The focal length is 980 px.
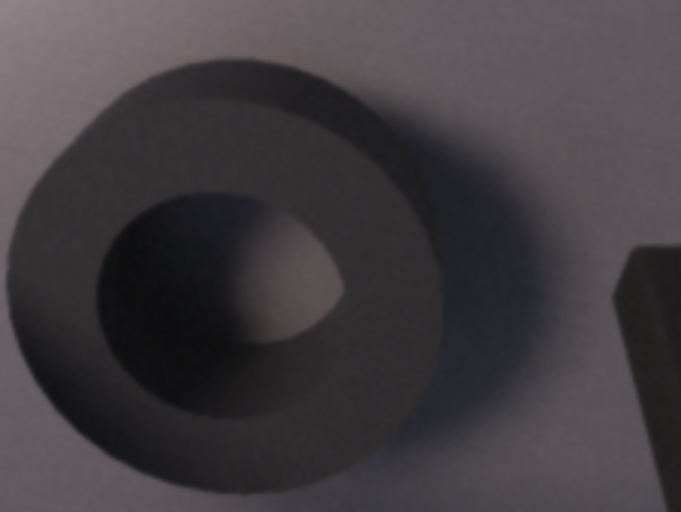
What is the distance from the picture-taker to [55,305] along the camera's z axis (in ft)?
0.413

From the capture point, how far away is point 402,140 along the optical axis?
0.134 metres

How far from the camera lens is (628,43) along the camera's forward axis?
0.126 m

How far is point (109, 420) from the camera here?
0.133m
